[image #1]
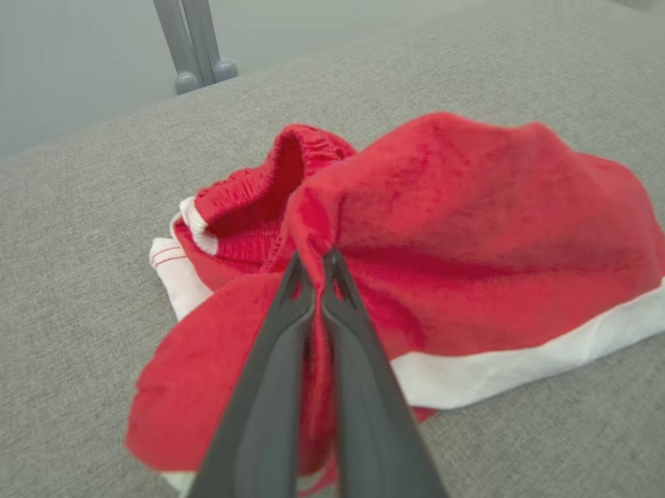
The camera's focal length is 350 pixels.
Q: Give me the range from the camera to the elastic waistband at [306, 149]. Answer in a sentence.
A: Looking through the camera, the elastic waistband at [306, 149] is about 13.7 centimetres away.
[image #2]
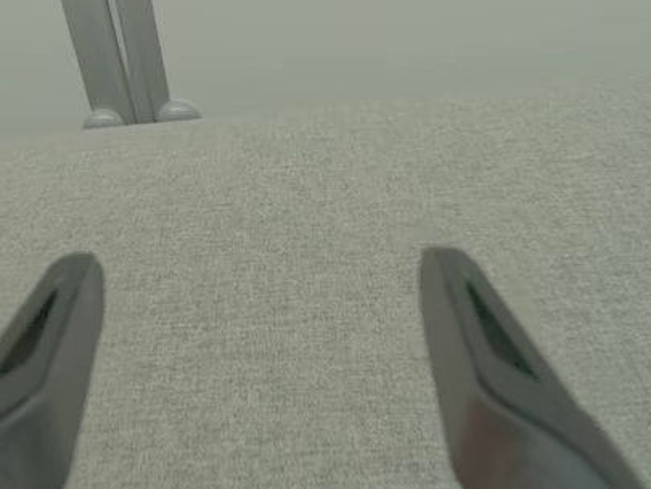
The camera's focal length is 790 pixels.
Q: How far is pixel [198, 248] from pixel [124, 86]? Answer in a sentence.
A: Pixel [124, 86] lies at a distance from pixel [198, 248] of about 43.7 centimetres.
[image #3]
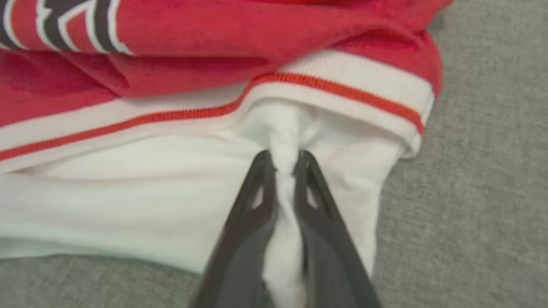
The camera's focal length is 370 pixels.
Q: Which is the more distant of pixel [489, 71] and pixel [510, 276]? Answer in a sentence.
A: Between pixel [510, 276] and pixel [489, 71], the one that lies farther from the camera is pixel [489, 71].
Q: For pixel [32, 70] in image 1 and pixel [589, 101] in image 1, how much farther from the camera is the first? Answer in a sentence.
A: The depth of pixel [32, 70] in image 1 minus the depth of pixel [589, 101] in image 1 comes out to 11.7 centimetres.
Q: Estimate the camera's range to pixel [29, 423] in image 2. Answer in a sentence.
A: The depth at pixel [29, 423] in image 2 is 8.1 centimetres.
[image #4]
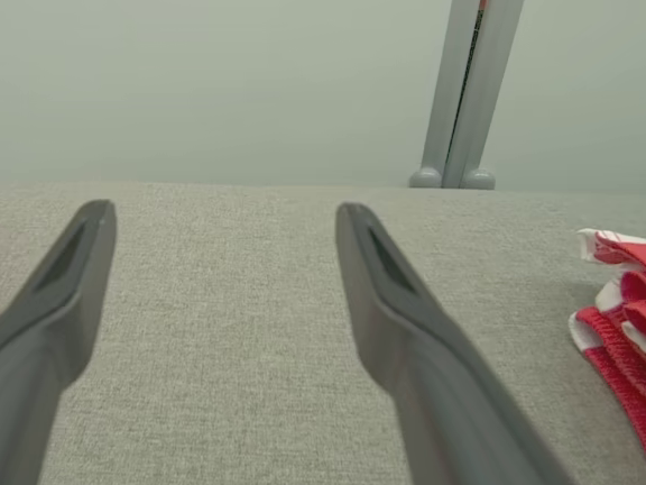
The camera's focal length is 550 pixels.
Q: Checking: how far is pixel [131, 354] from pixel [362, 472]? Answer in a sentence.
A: Taking depth into account, pixel [131, 354] and pixel [362, 472] are 11.4 centimetres apart.
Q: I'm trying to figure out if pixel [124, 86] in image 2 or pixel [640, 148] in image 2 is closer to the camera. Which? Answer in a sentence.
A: Pixel [124, 86] in image 2 and pixel [640, 148] in image 2 differ in depth, and the closer of them is pixel [640, 148] in image 2.
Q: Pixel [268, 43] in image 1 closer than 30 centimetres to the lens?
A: no
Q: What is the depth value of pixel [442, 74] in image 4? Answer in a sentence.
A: By my estimate, pixel [442, 74] in image 4 is 67.2 centimetres from the camera.
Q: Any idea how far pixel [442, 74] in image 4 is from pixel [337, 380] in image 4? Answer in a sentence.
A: The direct distance between pixel [442, 74] in image 4 and pixel [337, 380] in image 4 works out to 50.7 centimetres.
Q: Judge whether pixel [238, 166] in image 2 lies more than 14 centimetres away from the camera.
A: yes
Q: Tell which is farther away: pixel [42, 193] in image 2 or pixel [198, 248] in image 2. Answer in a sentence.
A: Between pixel [42, 193] in image 2 and pixel [198, 248] in image 2, the one lying at greater depth is pixel [42, 193] in image 2.
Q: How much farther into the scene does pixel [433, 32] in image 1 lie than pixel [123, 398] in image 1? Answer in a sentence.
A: Relative to pixel [123, 398] in image 1, pixel [433, 32] in image 1 is further back by 21.7 centimetres.
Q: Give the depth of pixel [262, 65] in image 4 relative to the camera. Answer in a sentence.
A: Seen from the camera, pixel [262, 65] in image 4 lies at a depth of 63.8 centimetres.
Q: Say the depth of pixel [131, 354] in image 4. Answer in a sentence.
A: Looking through the camera, pixel [131, 354] in image 4 is about 25.6 centimetres away.
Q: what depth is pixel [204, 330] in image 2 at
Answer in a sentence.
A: Measured from the camera, pixel [204, 330] in image 2 is 25.7 centimetres away.
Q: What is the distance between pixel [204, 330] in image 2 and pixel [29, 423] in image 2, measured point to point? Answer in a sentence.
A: The distance from pixel [204, 330] in image 2 to pixel [29, 423] in image 2 is 17.7 centimetres.
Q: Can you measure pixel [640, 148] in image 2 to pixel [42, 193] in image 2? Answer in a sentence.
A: Pixel [640, 148] in image 2 and pixel [42, 193] in image 2 are 25.5 centimetres apart.
